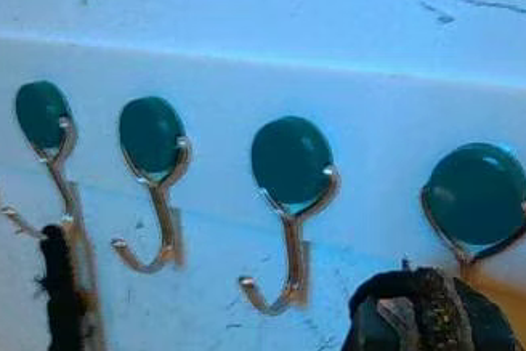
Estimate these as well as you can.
Question: If a cursor moved straight across the picture from left to right, would it pass the round-based hook located at column 477, row 193 before the wall hook located at column 292, row 157?
Answer: no

Question: If I exchange the positions of the round-based hook located at column 477, row 193 and the wall hook located at column 292, row 157, which way does the round-based hook located at column 477, row 193 travel in this photo, right or left?
Answer: left

